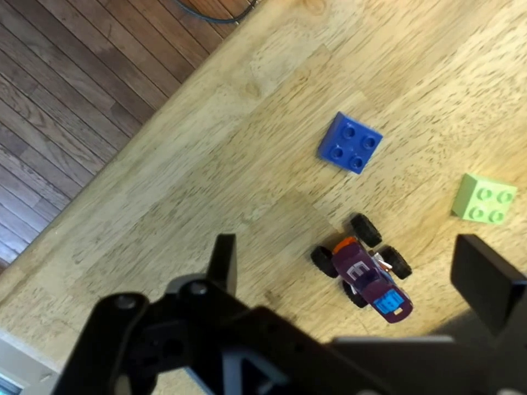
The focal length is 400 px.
**Question:** Suppose the light green block at column 487, row 199 stays put and the purple toy truck at column 370, row 279 is blown away from it. Would the purple toy truck at column 370, row 279 drift to the right in the photo?
**Answer:** no

**Question:** Suppose a robot must pull the light green block at column 487, row 199, not push it, so it lines up with the image centre. Which side of the light green block at column 487, row 199 should the gripper hold, right or left?
**Answer:** left

**Question:** Want the blue block at column 350, row 143 farther from the image centre? Push it from which side, right or left?
**Answer:** left

